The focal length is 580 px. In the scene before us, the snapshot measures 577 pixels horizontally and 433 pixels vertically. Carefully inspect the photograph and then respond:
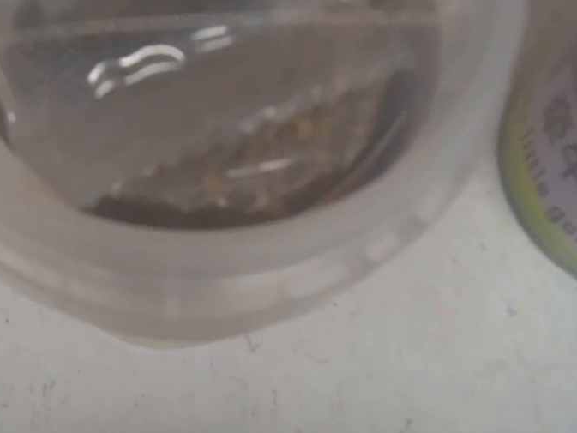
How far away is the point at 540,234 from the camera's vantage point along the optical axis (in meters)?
0.14

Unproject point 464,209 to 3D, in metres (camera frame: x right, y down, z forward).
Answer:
(0.034, -0.001, 0.136)

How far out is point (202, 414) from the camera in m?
0.11

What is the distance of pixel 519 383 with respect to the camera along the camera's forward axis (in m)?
0.12

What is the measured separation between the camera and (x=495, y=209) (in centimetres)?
13.8

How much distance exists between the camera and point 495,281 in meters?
0.13

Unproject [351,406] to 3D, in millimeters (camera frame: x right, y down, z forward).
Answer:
(10, 34, 115)

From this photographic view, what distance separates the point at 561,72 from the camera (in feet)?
0.42

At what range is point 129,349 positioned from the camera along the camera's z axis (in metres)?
0.11

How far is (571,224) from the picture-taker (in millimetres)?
129

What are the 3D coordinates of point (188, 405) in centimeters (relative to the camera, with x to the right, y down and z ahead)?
(-1.9, 3.3, 10.6)

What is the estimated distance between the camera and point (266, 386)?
0.11 meters
